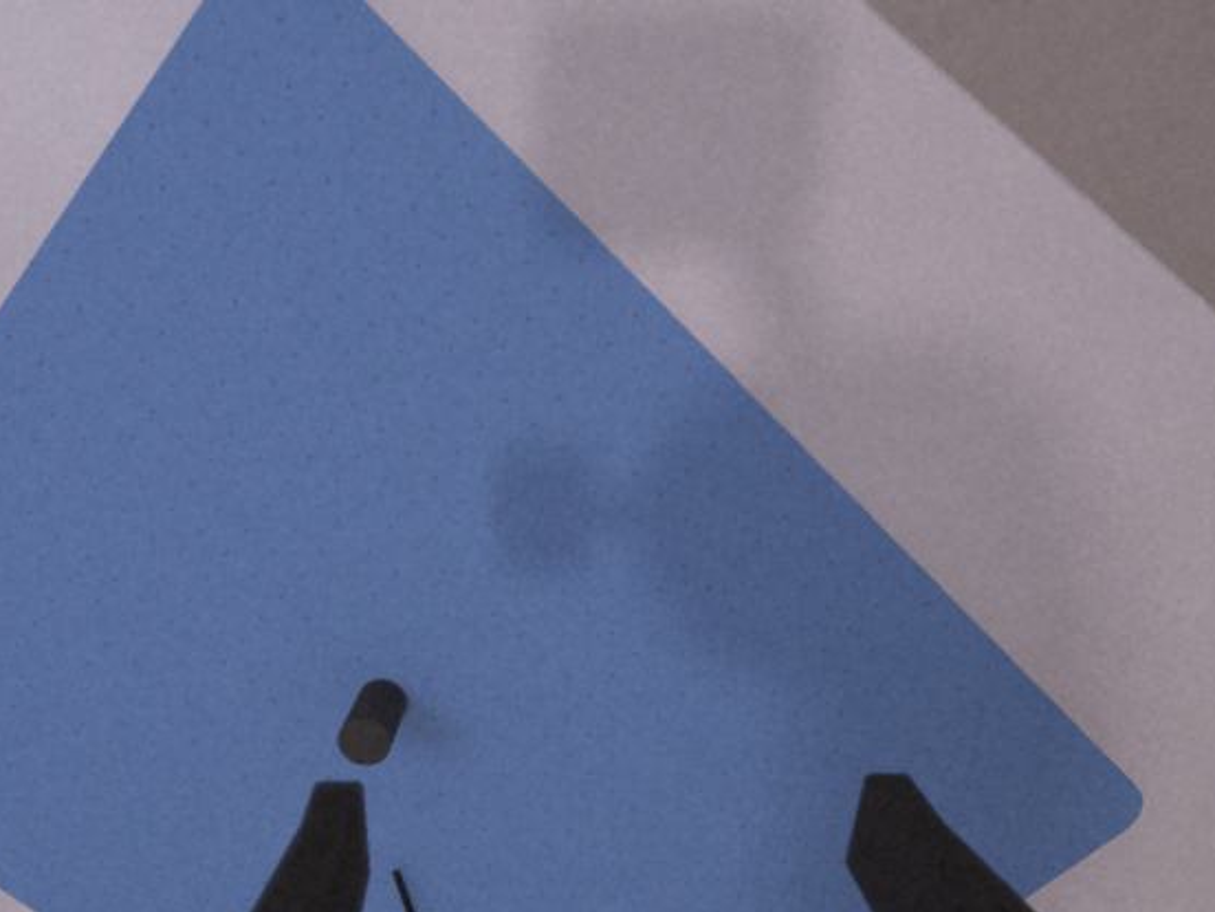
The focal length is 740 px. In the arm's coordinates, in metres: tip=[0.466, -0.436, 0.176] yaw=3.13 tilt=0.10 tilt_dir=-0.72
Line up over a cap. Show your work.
Cap: at (373, 723)
Where the gripper would land: (586, 522)
Offset right in the image ≈ -0.064 m
Offset up in the image ≈ -0.059 m
Image right, in the arm's axes = (cos(yaw), sin(yaw)) = (cos(3.13), sin(3.13)) = (-1.000, 0.012)
Image up, in the arm's axes = (-sin(yaw), cos(yaw)) = (-0.012, -1.000)
Move = offset right × image right + offset up × image up = -0.064 × (-1.000, 0.012) + (-0.059) × (-0.012, -1.000) = (0.065, 0.058) m
New position = tip + move = (0.466, -0.436) + (0.065, 0.058) = (0.531, -0.378) m
Length of the move = √(0.065² + 0.058²) = 0.087 m
Lined up before the move (within 0.02 m)? 0.087 ≥ 0.02, so no
